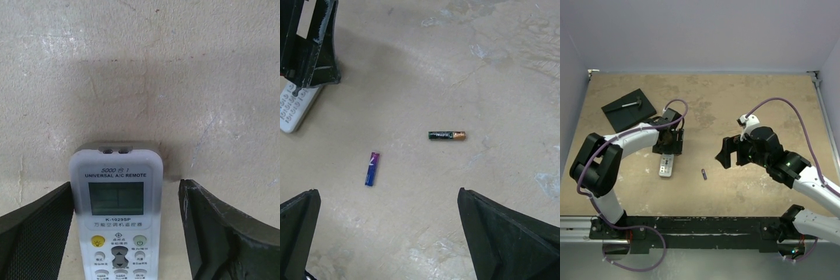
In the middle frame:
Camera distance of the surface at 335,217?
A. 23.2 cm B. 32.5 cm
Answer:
B.
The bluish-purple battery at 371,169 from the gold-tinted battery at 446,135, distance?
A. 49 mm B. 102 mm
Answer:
B.
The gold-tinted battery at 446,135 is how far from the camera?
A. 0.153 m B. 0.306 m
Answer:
B.
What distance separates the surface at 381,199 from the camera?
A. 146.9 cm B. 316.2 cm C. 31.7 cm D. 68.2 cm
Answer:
C.
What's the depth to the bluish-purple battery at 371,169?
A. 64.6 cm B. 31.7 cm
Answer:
B.
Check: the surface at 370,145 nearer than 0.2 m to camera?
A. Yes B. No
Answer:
B.
